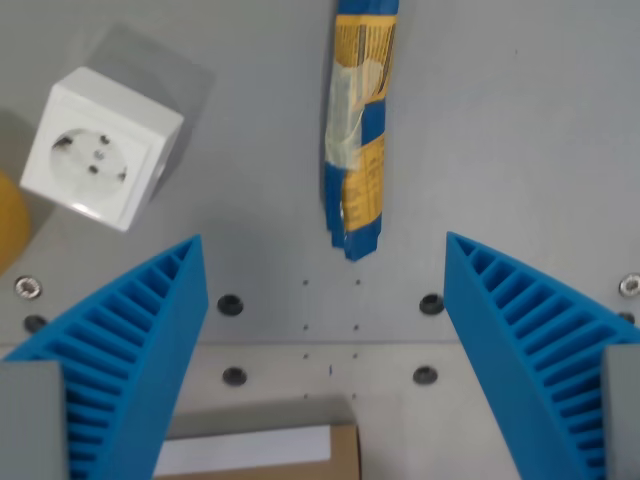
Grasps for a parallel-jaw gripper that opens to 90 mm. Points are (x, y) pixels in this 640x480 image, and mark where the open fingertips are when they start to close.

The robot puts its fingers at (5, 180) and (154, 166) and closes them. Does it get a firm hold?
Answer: No

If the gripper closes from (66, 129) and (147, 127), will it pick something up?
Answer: No

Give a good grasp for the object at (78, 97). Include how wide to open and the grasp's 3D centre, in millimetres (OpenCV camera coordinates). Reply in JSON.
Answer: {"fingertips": [[34, 114], [176, 180]], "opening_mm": 84, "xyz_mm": [-124, -57, 350]}

